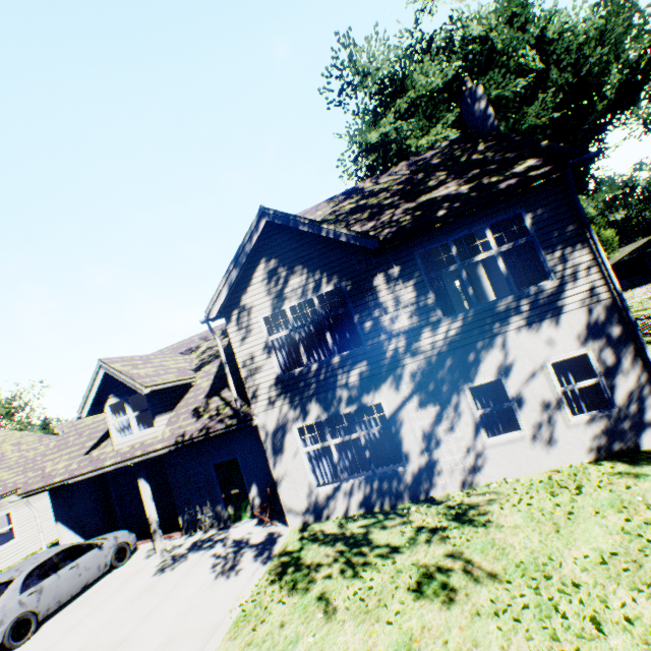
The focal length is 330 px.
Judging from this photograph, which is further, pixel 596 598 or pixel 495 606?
pixel 495 606

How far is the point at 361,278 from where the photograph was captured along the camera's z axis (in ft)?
30.7

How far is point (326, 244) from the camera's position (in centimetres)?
969

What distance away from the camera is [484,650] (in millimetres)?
4316

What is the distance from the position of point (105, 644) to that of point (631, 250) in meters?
77.9

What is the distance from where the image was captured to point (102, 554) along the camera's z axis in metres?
10.8

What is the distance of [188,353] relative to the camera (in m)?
15.4

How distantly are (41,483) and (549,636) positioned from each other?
52.1 feet

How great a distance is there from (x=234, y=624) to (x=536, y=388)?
850cm

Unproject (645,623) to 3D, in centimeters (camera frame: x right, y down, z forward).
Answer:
(391, 364, 398)

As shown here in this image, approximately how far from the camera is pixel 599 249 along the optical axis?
7.76 metres

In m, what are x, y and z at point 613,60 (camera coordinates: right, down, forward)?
(29.29, -26.91, 33.06)

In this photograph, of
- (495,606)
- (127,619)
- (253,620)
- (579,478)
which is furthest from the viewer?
(127,619)

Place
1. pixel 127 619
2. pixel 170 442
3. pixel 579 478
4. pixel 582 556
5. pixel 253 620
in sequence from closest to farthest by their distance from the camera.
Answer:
pixel 582 556, pixel 253 620, pixel 579 478, pixel 127 619, pixel 170 442

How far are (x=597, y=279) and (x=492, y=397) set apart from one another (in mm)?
3785

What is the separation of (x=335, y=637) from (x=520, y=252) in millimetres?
9256

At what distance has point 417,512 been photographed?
8203 millimetres

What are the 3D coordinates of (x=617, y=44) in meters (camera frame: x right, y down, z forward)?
(26.95, -25.92, 30.00)

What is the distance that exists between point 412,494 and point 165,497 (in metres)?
10.9

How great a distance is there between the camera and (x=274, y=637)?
5789mm

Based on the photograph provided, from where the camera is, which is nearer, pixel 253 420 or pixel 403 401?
pixel 403 401

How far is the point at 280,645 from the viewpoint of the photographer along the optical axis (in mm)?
5566

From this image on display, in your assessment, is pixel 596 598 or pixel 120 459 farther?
pixel 120 459
